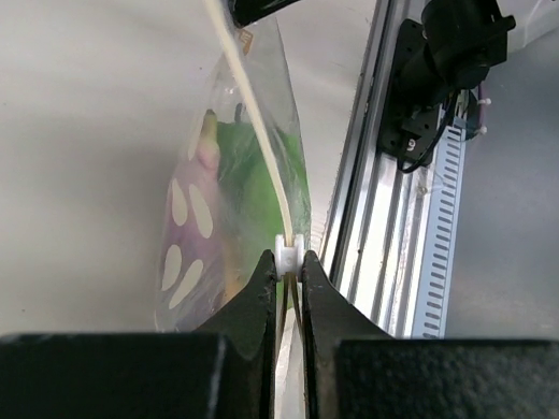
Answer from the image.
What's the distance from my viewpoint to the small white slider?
Somewhere near 12.7 cm.
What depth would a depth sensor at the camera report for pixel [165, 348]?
3.4 cm from the camera.
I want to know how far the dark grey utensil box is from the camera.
I can't tell, because I don't see any dark grey utensil box.
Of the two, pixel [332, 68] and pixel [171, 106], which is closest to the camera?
Pixel [171, 106] sits closer.
